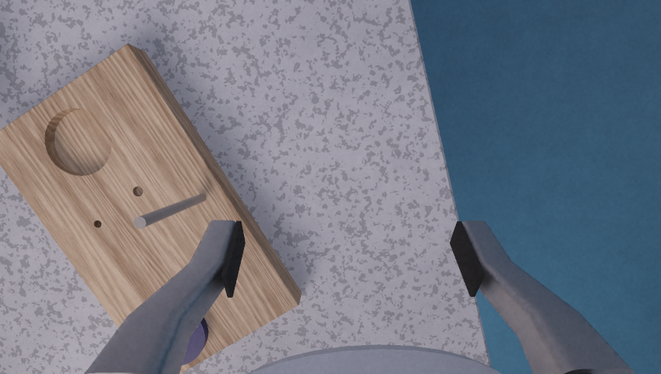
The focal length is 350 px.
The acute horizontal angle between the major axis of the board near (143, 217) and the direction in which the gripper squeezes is 58 deg.
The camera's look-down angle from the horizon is 83 deg.
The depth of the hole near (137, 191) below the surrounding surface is 4 millimetres.
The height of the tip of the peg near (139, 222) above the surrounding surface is 70 millimetres.
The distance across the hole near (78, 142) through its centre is 41 millimetres.
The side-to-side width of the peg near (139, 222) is 5 millimetres.
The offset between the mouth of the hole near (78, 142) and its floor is 8 millimetres.
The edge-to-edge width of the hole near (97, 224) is 5 millimetres.
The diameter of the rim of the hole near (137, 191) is 6 millimetres.
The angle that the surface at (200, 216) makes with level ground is 0 deg.
